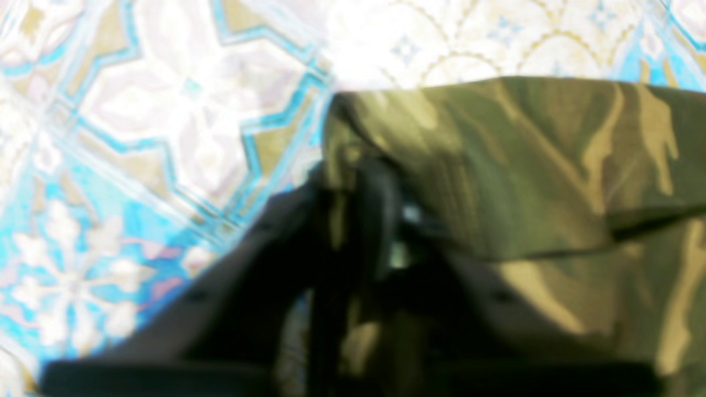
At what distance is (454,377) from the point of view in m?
0.041

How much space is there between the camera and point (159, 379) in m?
0.039
